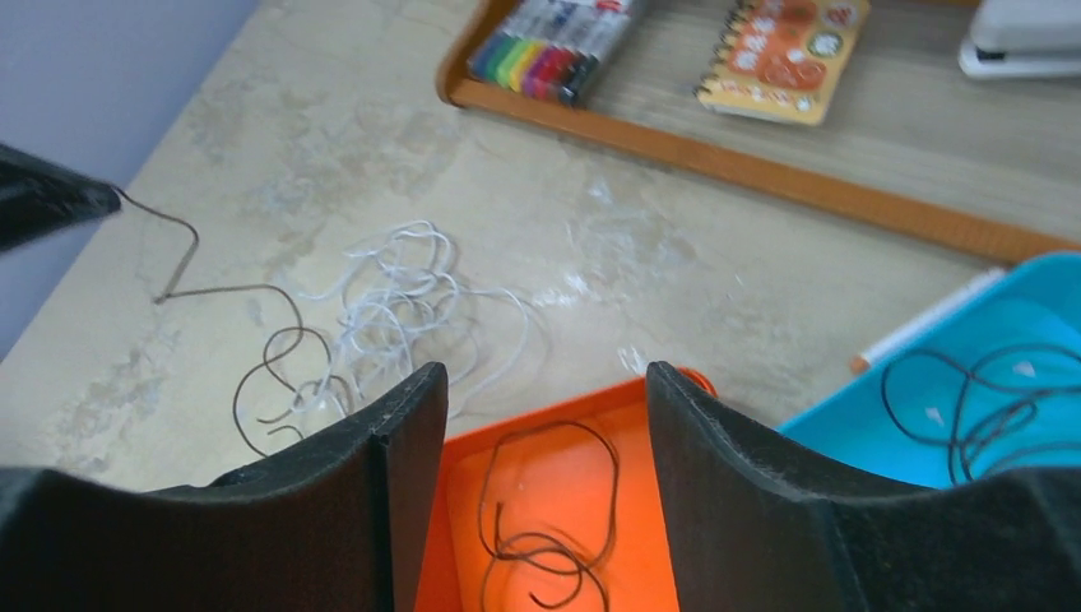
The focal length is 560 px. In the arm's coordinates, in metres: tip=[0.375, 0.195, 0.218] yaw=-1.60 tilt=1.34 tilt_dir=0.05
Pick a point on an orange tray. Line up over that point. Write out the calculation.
Orange tray: pixel (550, 481)
Spot straight below the gripper: (662, 476)
Offset right in the image ≈ -0.069 m
Offset up in the image ≈ 0.001 m
Image right, in the arm's axes = (cos(yaw), sin(yaw)) = (cos(-1.60), sin(-1.60)) = (-0.029, -1.000)
Image up, in the arm's axes = (-sin(yaw), cos(yaw)) = (1.000, -0.029)
Move = offset right × image right + offset up × image up = -0.069 × (-0.029, -1.000) + 0.001 × (1.000, -0.029) = (0.003, 0.069) m
Goal = tip + move = (0.375, 0.195) + (0.003, 0.069) = (0.378, 0.264) m
Distance to move = √(0.003² + 0.069²) = 0.069 m
Lined up before the move (within 0.02 m)? 0.069 ≥ 0.02, so no
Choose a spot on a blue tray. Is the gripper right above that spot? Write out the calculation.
Blue tray: pixel (1026, 313)
Spot straight below the gripper: (662, 476)
Offset right in the image ≈ 0.202 m
Offset up in the image ≈ 0.073 m
Image right, in the arm's axes = (cos(yaw), sin(yaw)) = (cos(-1.60), sin(-1.60)) = (-0.029, -1.000)
Image up, in the arm's axes = (-sin(yaw), cos(yaw)) = (1.000, -0.029)
Move = offset right × image right + offset up × image up = 0.202 × (-0.029, -1.000) + 0.073 × (1.000, -0.029) = (0.067, -0.204) m
Goal = tip + move = (0.375, 0.195) + (0.067, -0.204) = (0.442, -0.009) m
Distance to move = √(0.067² + (-0.204)²) = 0.215 m
Lined up (within 0.02 m)? 0.215 ≥ 0.02, so no
